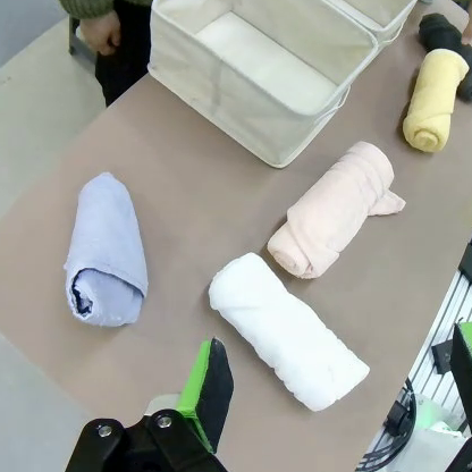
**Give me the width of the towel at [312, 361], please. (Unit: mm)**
roughly 84 mm

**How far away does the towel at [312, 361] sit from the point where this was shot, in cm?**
roughly 45.9 cm

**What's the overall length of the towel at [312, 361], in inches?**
roughly 8.1 in

